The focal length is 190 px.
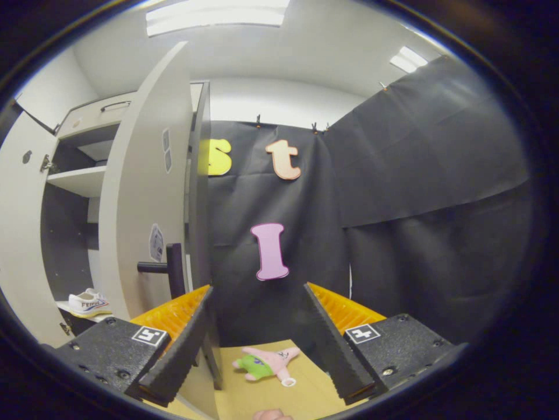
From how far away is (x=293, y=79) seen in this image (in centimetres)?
140.4

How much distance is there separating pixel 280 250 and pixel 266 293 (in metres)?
0.251

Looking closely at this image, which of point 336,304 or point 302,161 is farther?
point 302,161

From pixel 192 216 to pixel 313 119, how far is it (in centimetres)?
126.2

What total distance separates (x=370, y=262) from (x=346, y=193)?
0.428 metres

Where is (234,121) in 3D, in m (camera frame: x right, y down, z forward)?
(-0.265, -0.648, 1.054)

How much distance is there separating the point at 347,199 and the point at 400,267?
0.493 metres

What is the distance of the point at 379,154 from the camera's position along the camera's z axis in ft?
2.539

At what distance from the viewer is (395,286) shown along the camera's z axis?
67.7cm

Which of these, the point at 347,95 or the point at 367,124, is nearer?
the point at 367,124

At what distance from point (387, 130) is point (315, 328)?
3.113 feet

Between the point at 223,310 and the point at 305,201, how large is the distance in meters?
0.757

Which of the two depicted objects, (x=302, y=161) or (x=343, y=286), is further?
(x=302, y=161)

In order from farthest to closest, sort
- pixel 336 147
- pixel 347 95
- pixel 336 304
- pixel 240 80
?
pixel 347 95
pixel 240 80
pixel 336 147
pixel 336 304

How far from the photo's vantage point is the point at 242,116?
110.0 cm

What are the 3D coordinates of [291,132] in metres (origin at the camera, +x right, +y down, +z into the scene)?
(0.094, -0.574, 1.135)

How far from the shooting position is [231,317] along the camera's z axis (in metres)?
0.745

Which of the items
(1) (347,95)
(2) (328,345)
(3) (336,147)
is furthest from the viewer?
(1) (347,95)

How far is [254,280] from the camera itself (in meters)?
0.826

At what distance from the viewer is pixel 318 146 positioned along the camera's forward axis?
1.133 m

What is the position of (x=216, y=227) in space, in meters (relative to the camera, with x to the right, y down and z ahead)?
(-0.293, 0.095, 0.840)

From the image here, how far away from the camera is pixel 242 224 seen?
87.7 cm

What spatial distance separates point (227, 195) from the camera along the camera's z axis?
90.1 cm
